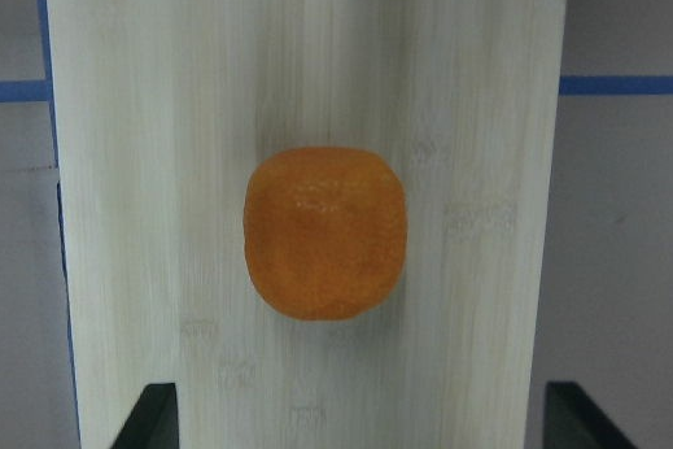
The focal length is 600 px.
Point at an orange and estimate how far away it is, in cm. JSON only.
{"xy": [324, 216], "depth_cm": 23.1}
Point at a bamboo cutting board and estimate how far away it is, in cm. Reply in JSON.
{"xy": [241, 17], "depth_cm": 27.7}
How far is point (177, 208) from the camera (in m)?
0.293
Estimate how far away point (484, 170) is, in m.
0.304
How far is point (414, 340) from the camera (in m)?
0.321
